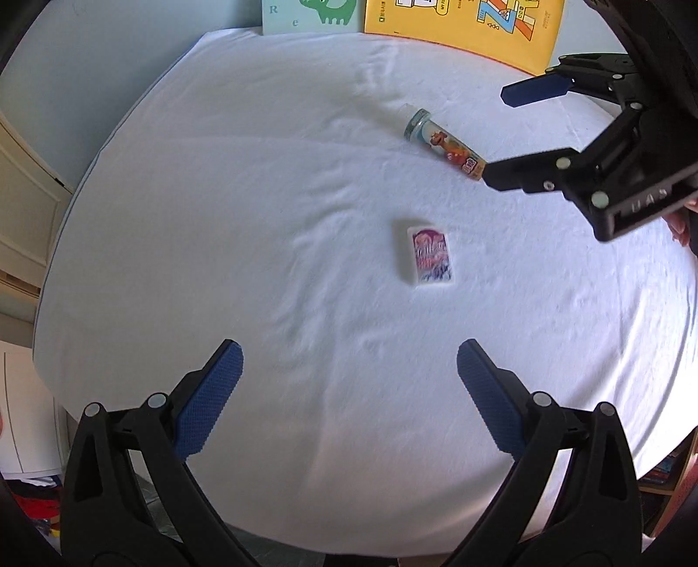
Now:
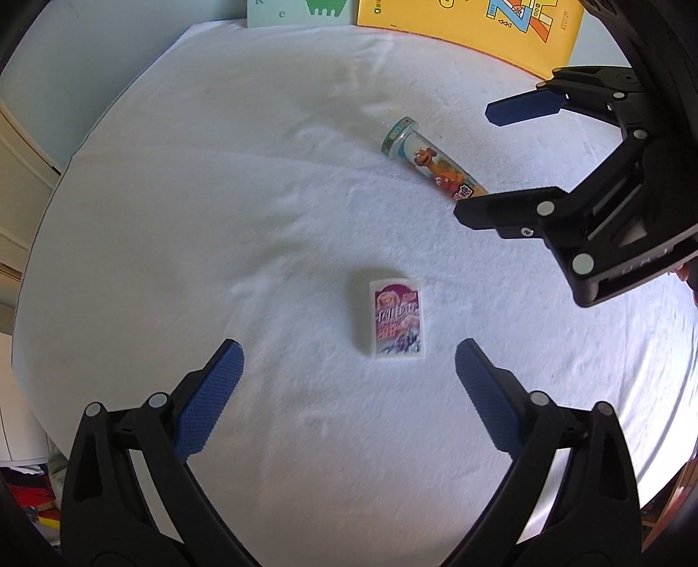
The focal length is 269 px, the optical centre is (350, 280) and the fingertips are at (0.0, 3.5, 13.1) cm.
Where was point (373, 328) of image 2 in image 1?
[414, 261]
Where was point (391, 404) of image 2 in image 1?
[433, 324]
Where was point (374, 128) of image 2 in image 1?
[395, 118]
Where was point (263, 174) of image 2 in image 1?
[310, 153]
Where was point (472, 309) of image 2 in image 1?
[486, 249]
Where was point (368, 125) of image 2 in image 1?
[390, 116]
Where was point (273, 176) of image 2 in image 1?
[318, 155]
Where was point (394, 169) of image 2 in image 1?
[414, 149]
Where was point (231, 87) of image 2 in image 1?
[263, 86]
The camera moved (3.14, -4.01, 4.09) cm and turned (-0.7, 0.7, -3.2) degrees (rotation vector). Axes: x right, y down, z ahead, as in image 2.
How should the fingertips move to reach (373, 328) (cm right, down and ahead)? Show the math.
Match in image 1: (414, 261)
Lens distortion: small
With the camera's turn undone = (414, 261) rotated by (0.7, -0.7, 3.2) degrees = (412, 261)
Disparity in y = 261 − 328 = -67 px
Pixels from centre = 261 − 280 = -19 px
Depth = (focal length × move down − pixels from centre × move ahead) / disparity = (269 × (-4.01) − (-19) × 4.09) / (-67) = (-1078.69 − (-77.71)) / (-67) = -1000.98 / (-67) = 14.9 cm
Right of the camera = (x − centre x) × depth / focal length = (373 − 350) × 14.9 / 269 = 1.3 cm
Down from the camera = (y − centre y) × depth / focal length = (328 − 280) × 14.9 / 269 = 2.7 cm
From the fingertips = (right, down, depth) − fingertips = (1.3, 2.7, 14.9) − (0.0, 3.5, 13.1) = (1.3, -0.8, 1.8) cm
Is that point where the fingertips would close? no
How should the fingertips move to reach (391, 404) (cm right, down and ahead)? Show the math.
Match in image 1: (433, 324)
Lens distortion: too large to triangulate
Depth ≈ 14.7 cm
Right of the camera ≈ 2.5 cm
Down from the camera ≈ 7.4 cm
From the fingertips = (right, down, depth) − fingertips = (2.5, 7.4, 14.7) − (0.0, 3.5, 13.1) = (2.5, 3.9, 1.6) cm
Is that point where the fingertips would close? no
